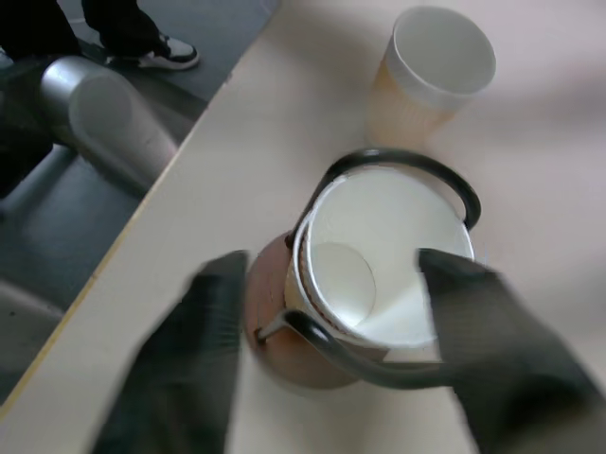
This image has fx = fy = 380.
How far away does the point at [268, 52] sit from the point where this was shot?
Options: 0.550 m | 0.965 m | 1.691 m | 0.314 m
0.314 m
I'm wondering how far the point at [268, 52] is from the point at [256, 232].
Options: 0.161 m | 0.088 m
0.161 m
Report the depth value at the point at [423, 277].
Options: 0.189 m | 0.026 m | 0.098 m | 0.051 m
0.098 m
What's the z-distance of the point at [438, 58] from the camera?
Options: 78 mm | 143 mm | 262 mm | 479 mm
262 mm
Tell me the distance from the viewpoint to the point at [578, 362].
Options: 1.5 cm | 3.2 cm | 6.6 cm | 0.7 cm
6.6 cm
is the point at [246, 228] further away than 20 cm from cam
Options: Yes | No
Yes
